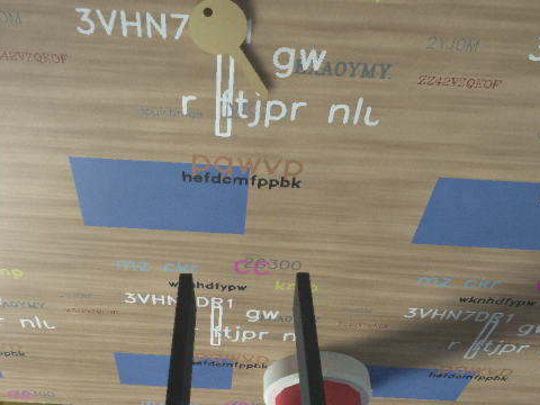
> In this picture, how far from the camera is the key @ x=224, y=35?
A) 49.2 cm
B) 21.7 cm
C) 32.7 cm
B)
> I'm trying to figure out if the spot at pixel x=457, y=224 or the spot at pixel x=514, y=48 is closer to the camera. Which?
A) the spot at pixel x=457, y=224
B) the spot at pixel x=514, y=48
B)
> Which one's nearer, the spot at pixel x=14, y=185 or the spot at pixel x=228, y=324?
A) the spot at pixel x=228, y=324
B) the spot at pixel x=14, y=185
B)
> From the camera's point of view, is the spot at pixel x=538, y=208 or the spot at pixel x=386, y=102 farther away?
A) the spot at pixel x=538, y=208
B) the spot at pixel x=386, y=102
A)
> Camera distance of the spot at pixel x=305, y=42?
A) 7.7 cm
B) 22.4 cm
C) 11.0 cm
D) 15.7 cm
B)
